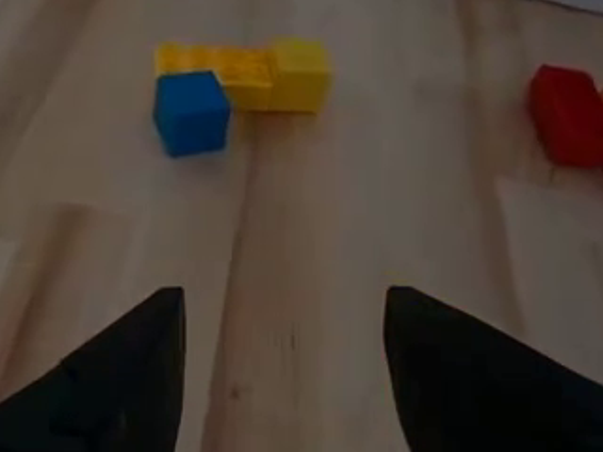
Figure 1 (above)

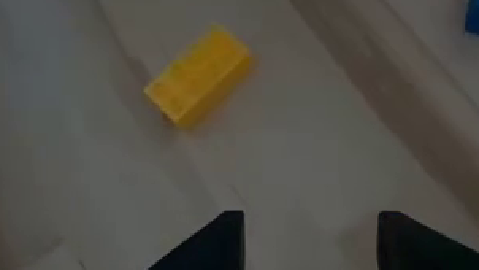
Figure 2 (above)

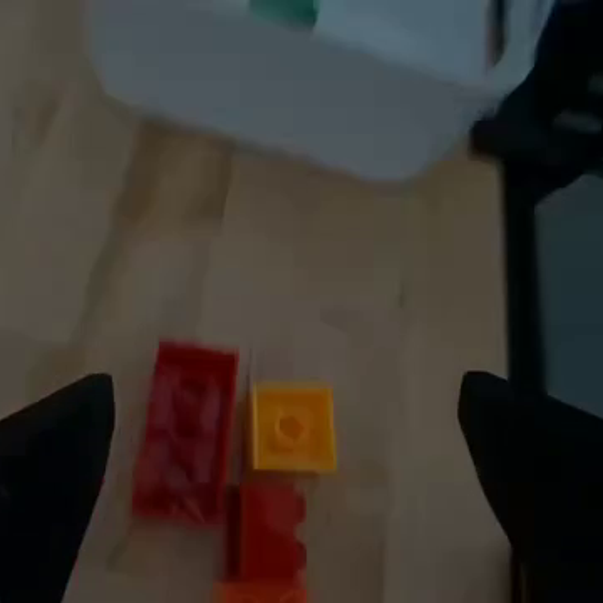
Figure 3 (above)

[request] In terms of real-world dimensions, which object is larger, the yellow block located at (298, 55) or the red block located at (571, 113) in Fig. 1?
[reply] The red block
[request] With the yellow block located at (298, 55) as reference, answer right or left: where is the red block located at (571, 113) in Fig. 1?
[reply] Right
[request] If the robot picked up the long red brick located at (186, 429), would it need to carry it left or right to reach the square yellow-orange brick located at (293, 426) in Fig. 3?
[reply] Right
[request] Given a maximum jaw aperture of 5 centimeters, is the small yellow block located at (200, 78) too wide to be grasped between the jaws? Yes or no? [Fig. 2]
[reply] No
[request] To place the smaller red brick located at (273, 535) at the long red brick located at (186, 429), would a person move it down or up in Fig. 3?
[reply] Up
